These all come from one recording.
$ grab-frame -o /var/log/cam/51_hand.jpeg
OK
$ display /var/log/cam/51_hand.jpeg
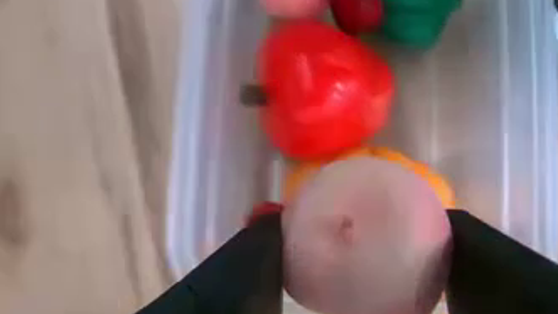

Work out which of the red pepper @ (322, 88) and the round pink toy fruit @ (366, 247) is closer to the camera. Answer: The round pink toy fruit.
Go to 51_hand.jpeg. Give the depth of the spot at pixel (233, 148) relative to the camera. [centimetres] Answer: About 22.1 cm.
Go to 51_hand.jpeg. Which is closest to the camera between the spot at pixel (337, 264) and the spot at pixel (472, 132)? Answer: The spot at pixel (337, 264).
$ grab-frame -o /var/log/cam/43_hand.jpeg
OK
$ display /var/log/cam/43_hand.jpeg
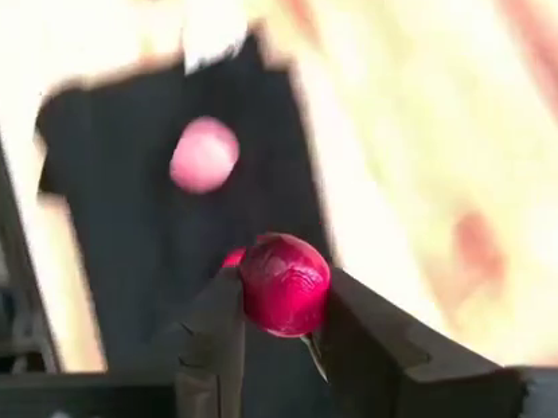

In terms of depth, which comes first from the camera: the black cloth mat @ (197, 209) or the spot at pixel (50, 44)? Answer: The black cloth mat @ (197, 209).
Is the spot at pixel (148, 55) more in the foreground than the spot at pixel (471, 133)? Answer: No.
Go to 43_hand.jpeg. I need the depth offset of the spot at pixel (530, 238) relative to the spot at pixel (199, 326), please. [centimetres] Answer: About 15.4 cm.
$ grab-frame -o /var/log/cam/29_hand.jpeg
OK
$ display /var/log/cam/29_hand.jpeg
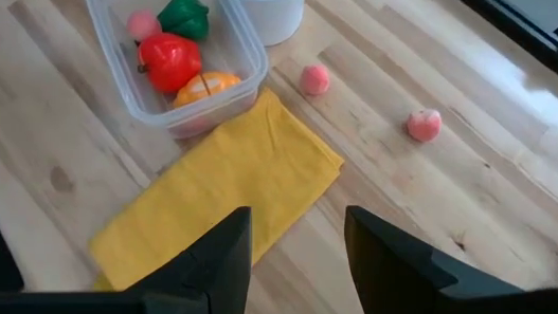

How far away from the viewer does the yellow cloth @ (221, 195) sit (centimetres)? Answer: About 32.7 cm.
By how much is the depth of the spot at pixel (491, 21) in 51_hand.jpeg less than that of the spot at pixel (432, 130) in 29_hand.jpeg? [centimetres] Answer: 12.3 cm.
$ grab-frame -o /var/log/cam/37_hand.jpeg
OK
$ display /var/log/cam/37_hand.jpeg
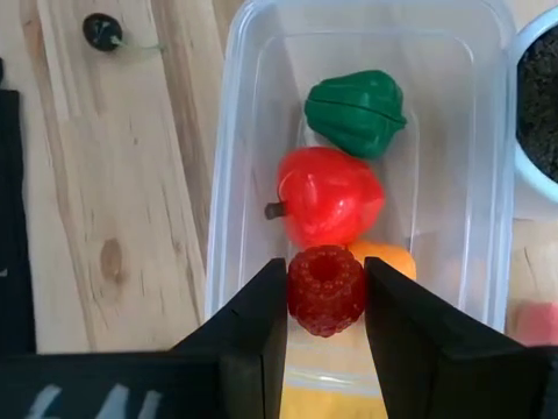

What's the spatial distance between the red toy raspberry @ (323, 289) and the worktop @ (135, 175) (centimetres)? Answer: About 21.1 cm.
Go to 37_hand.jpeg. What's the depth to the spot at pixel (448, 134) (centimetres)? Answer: About 22.9 cm.
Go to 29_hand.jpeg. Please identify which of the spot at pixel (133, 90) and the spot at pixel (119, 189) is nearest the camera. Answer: The spot at pixel (133, 90).
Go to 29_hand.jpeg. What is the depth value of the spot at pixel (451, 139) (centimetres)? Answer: About 36.5 cm.
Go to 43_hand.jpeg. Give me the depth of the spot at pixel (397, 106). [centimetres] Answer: About 24.6 cm.
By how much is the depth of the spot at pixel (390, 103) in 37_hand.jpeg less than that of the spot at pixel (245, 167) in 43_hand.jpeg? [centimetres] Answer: 4.9 cm.
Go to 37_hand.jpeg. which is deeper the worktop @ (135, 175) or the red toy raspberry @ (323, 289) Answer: The worktop.
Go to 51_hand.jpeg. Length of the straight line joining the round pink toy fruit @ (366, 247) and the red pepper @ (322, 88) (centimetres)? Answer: About 12.5 cm.
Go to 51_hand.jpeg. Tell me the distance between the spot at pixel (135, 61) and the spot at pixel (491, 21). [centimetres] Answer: About 16.8 cm.
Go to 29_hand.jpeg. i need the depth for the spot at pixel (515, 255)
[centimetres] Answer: About 33.2 cm.
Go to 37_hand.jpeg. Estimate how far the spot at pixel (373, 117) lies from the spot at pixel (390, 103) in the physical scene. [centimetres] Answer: About 1.3 cm.
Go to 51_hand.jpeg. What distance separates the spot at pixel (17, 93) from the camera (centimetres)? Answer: About 27.7 cm.
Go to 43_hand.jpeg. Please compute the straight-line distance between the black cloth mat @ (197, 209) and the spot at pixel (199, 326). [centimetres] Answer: About 17.5 cm.
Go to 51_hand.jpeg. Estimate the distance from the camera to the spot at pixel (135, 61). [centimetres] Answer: About 27.6 cm.
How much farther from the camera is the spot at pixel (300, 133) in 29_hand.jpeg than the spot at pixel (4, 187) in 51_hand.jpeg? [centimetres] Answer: 7.6 cm.
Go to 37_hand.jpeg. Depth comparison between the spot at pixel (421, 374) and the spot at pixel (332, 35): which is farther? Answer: The spot at pixel (332, 35).
